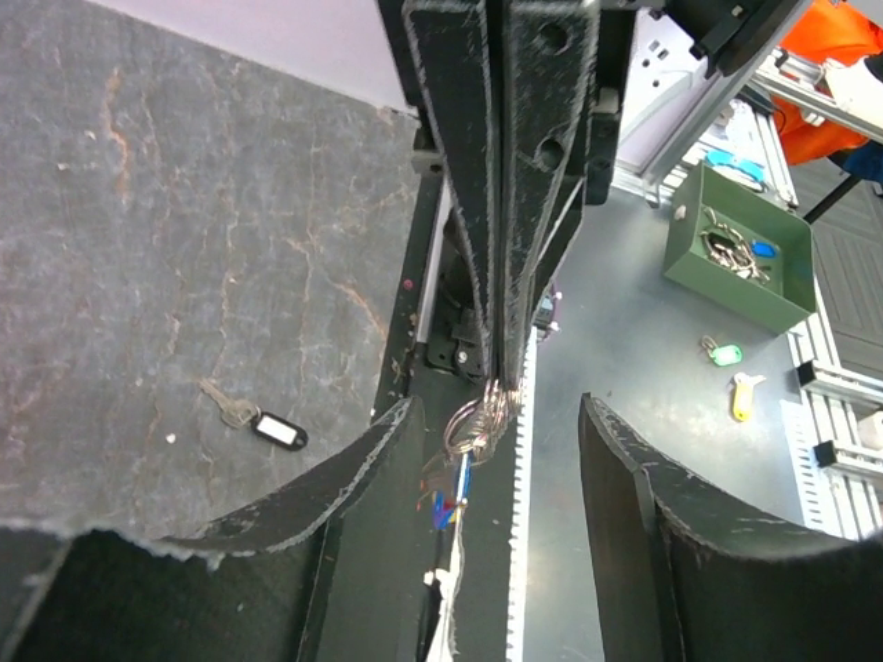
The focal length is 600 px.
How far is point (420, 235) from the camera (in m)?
0.665
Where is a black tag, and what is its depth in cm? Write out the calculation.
Position in the image: (272, 426)
Edge pixels: (254, 419), (306, 443)
Span in the image = √((306 - 254)² + (443 - 419)²) = 57 px
True span ≈ 4.6 cm
Distance from the camera = focal length × true span / span in the image = 600 × 4.6 / 57 = 48.4 cm
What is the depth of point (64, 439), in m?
0.439
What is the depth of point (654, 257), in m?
0.797
